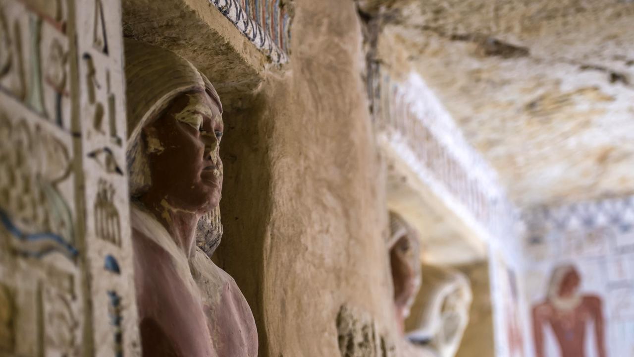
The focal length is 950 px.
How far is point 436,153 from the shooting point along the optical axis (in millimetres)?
4227

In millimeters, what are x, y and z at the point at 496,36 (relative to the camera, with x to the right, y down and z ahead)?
(682, -541, 3623)

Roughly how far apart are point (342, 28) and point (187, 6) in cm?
105

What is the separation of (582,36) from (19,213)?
2815 millimetres

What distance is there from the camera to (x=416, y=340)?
14.0 feet

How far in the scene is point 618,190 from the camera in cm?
559

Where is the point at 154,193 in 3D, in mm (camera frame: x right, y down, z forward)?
(-334, 30, 1953)

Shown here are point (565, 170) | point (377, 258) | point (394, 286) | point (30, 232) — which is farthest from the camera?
point (565, 170)

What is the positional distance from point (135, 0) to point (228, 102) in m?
0.54

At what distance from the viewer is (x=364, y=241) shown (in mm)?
2949

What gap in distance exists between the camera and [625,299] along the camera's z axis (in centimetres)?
558

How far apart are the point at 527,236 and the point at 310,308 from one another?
3.69 meters

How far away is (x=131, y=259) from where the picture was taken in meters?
1.51

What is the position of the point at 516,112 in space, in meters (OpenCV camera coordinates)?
(0.92, -0.30, 4.40)

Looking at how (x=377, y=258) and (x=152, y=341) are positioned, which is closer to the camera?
(x=152, y=341)

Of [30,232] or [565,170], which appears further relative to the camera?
[565,170]

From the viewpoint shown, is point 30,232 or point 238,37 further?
point 238,37

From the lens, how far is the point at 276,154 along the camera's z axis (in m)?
2.50

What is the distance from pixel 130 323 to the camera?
1.46 metres

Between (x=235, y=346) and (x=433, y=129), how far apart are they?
7.63 ft

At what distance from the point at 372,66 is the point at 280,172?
3.33 ft

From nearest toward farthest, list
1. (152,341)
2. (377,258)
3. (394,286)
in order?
(152,341) < (377,258) < (394,286)

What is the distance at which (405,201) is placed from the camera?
13.2 feet
